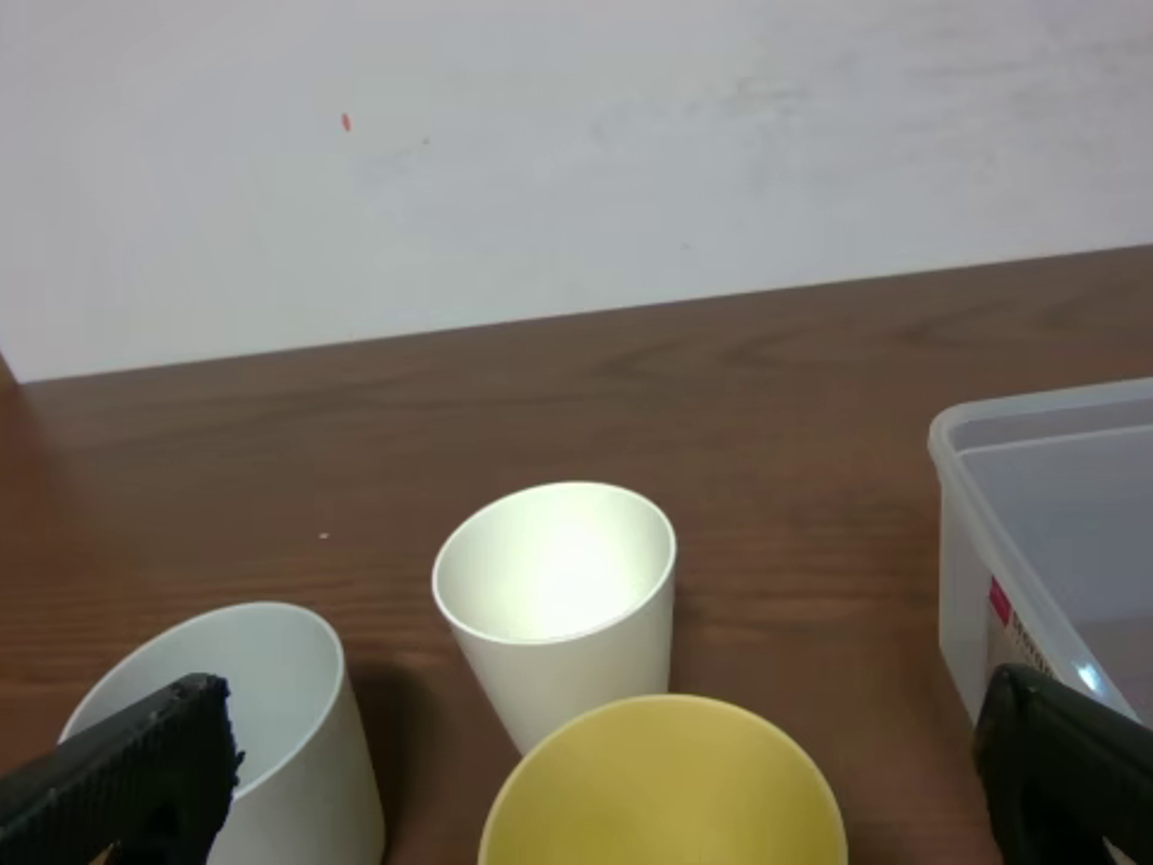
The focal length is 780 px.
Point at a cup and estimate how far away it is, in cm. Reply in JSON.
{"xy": [553, 568], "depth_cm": 29.4}
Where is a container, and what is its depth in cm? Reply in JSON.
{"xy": [1146, 496], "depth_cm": 27.0}
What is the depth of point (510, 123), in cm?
53.3
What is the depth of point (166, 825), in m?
0.082
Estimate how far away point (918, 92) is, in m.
0.511
